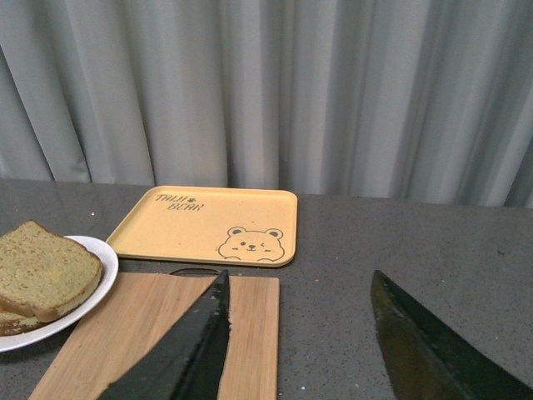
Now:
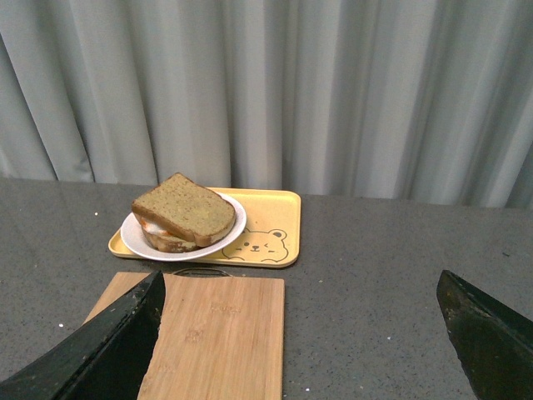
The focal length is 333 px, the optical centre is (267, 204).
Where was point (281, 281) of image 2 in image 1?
[276, 280]
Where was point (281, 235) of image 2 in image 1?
[277, 234]
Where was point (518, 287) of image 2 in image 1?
[513, 285]
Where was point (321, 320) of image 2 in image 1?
[317, 319]
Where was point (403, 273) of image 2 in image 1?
[399, 272]
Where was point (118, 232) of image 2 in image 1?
[115, 232]
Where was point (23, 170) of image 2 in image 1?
[20, 171]
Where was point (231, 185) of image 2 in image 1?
[227, 184]
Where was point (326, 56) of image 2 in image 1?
[322, 55]
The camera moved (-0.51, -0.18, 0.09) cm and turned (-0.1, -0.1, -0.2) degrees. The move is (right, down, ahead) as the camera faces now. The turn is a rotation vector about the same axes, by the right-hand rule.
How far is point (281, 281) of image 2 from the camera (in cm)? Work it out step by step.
Match in image 1: (276, 280)
Lens distortion: small
With the camera's turn undone = (276, 280) rotated by (0.1, 0.1, 0.2) degrees = (276, 279)
Shift in x = 276 - 281 = -5 px, too small to triangulate
Estimated depth ≈ 43.7 cm
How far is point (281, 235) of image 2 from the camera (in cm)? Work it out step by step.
Match in image 1: (277, 234)
Lens distortion: small
With the camera's turn undone = (277, 234) rotated by (0.1, 0.1, 0.2) degrees = (277, 233)
Shift in x = 277 - 281 = -4 px, too small to triangulate
Estimated depth ≈ 57.6 cm
